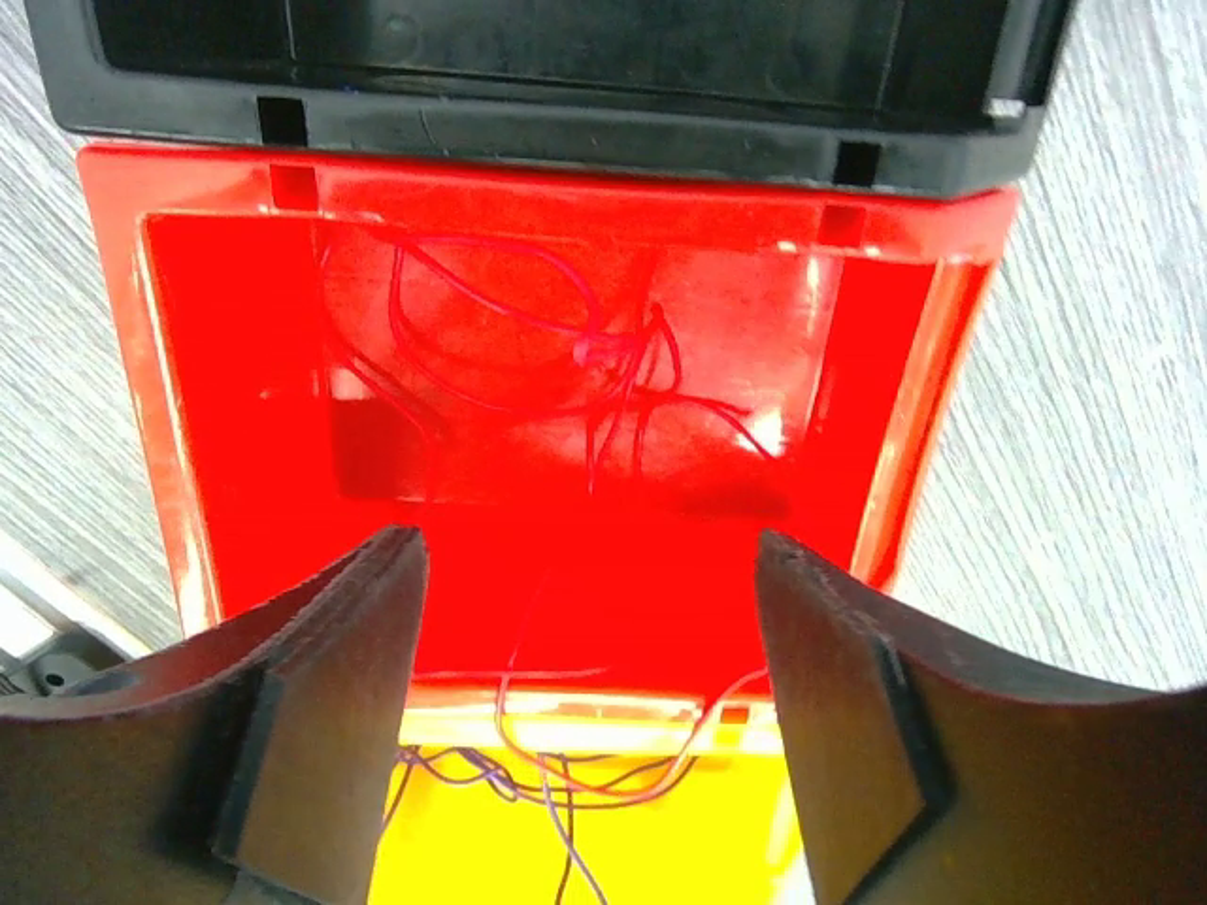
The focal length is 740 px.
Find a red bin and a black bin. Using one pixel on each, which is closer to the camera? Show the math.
Red bin: at (189, 415), depth ≈ 13.8 cm
Black bin: at (566, 104), depth ≈ 11.3 cm
Comparison: 11.3 < 13.8
Closer to the camera: black bin
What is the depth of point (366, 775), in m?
0.113
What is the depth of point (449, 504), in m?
0.231
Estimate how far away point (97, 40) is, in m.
0.106
